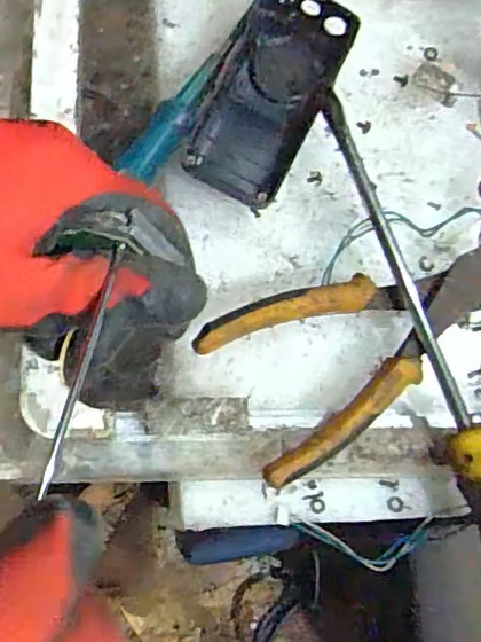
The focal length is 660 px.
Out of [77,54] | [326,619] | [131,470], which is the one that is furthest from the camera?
[326,619]

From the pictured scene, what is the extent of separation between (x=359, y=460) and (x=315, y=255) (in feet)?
0.366

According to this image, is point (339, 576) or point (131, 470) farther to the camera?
point (339, 576)

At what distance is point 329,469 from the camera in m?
0.336

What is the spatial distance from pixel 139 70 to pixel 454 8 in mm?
192

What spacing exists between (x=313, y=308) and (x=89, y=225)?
0.145 meters

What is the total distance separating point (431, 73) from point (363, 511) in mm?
253

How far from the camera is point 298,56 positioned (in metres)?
0.385

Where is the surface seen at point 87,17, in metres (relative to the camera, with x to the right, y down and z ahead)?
(-0.087, -0.171, 0.381)

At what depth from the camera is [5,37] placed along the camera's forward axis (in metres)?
0.374

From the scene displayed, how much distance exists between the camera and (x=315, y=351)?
35.2cm

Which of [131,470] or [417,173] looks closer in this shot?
[131,470]

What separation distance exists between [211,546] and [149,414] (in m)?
0.298

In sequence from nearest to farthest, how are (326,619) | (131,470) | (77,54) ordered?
(131,470), (77,54), (326,619)

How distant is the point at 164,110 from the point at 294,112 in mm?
72

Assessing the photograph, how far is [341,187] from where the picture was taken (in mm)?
373

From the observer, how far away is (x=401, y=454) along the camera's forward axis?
34.1 centimetres

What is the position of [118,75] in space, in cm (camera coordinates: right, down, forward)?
(-6.9, -13.7, 37.6)

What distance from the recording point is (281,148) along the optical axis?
0.367 m

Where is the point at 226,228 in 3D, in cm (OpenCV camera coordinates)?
(-0.8, -4.9, 35.7)

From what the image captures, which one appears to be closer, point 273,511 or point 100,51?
point 273,511

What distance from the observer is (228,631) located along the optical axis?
0.579 meters

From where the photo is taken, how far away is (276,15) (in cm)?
38.4
